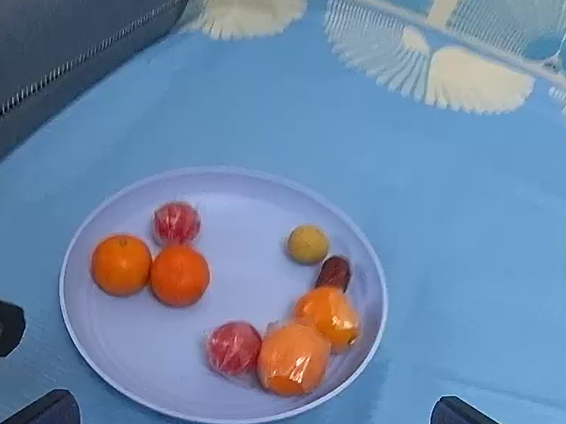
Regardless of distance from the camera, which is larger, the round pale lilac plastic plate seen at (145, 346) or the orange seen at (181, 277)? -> The round pale lilac plastic plate.
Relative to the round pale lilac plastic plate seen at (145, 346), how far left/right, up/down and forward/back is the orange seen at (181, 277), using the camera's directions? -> 21 mm right / 40 mm up / 9 mm forward.
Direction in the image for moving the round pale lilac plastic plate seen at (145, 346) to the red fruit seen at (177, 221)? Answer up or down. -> Up.
